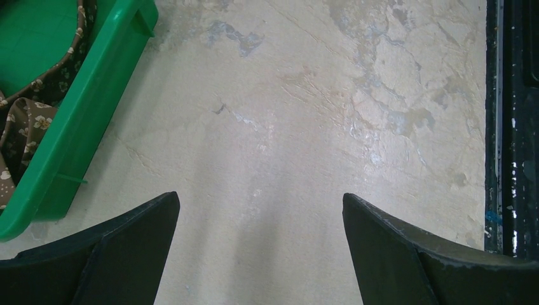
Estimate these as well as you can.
the green compartment organizer at (38, 22) left or right of hand: left
depth of the green compartment organizer at (38, 22) (cm): 27.4
